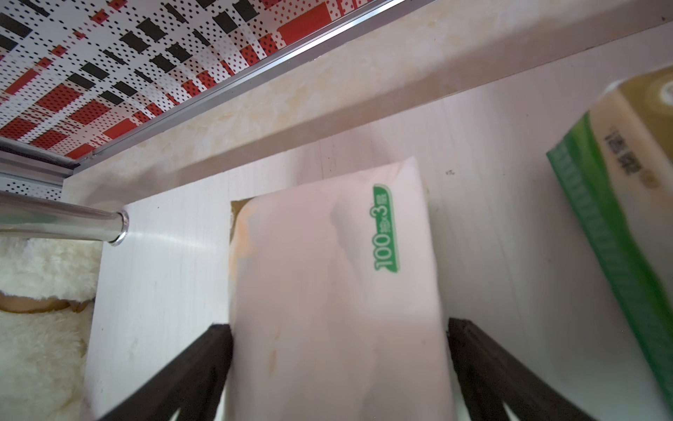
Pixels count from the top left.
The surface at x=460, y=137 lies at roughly 128 millimeters from the camera.
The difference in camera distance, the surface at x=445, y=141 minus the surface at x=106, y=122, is -263 millimeters.
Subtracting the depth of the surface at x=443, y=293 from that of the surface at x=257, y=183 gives 58 millimeters.
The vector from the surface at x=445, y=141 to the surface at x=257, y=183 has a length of 127 millimeters.
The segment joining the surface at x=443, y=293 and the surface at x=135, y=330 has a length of 233 millimeters.
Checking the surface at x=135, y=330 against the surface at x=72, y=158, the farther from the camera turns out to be the surface at x=72, y=158.
